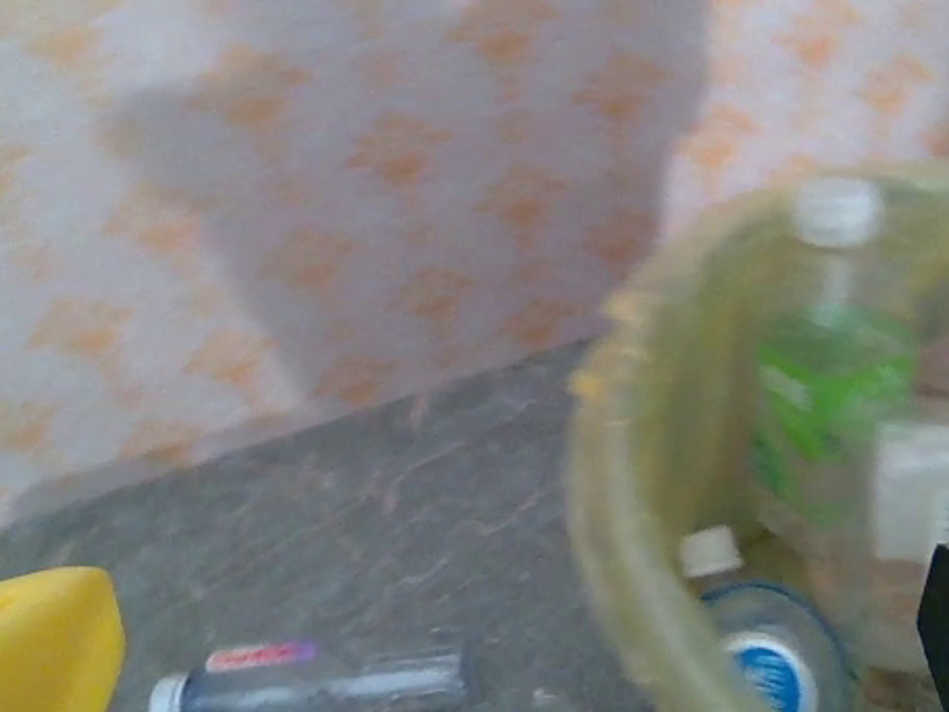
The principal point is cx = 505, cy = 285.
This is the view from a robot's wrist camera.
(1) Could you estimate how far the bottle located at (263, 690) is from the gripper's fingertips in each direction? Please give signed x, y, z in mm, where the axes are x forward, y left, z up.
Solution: 348, 133, -185
